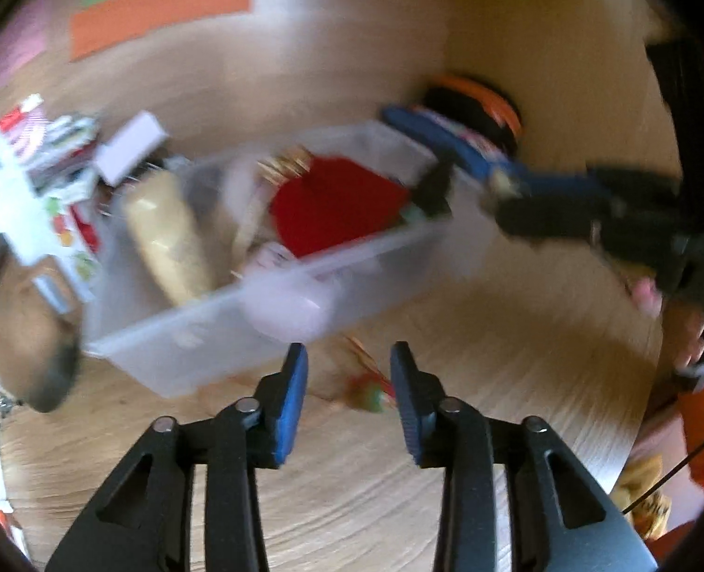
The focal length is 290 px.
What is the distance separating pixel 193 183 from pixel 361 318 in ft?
0.594

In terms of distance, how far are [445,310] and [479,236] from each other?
0.062 meters

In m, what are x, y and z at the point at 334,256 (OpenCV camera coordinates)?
(-0.008, -0.013, 0.131)

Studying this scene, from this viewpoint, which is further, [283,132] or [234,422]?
[283,132]

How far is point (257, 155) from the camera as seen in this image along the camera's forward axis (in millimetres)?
179

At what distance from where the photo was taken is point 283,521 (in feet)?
0.364

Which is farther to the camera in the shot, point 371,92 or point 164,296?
point 371,92

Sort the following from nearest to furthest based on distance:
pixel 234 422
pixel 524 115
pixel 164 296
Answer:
1. pixel 234 422
2. pixel 164 296
3. pixel 524 115

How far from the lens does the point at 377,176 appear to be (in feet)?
0.554

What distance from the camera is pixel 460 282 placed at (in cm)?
23.0

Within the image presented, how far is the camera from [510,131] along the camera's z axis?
0.973 feet

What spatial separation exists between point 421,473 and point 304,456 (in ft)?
0.218

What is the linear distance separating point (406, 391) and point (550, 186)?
4.03 inches

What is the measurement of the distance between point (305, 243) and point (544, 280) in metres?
0.234

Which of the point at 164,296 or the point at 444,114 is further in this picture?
the point at 444,114

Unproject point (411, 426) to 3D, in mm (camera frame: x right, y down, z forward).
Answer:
(17, 40, 73)

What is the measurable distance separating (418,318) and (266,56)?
0.328 metres

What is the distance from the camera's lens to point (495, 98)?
0.284 metres

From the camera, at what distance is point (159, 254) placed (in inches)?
4.91

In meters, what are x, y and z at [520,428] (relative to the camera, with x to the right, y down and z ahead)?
(0.047, 0.040, 0.063)

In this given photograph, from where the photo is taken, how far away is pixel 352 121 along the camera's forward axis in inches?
14.74

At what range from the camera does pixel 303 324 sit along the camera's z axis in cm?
16.1

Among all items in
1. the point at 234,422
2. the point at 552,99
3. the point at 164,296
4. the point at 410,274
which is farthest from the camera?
the point at 552,99
